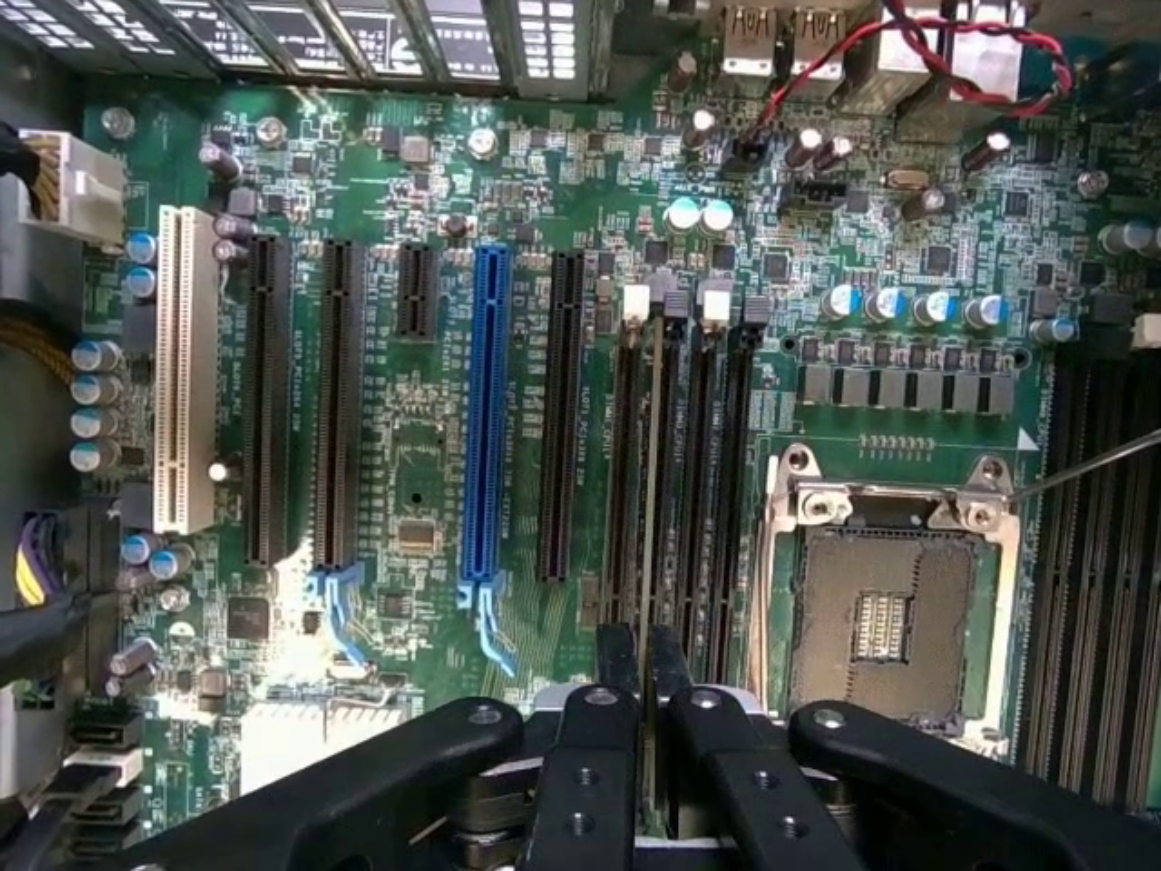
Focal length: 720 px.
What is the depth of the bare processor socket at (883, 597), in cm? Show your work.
Actual size: about 6.4 cm
Edge pixels: (789, 591), (1008, 605)
Apparent size = sqrt((1008 - 789)^2 + (605 - 591)^2) = 219 px
Distance = focal length * actual size / apparent size = 720 * 6.4 / 219 = 21.0 cm
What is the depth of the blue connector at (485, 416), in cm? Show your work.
Actual size: about 9.0 cm
Edge pixels: (478, 585), (494, 244)
Apparent size = sqrt((494 - 478)^2 + (585 - 244)^2) = 341 px
Distance = focal length * actual size / apparent size = 720 * 9.0 / 341 = 19.0 cm
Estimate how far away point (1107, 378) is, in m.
0.20
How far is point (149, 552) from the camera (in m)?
0.19
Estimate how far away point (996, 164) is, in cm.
19.6
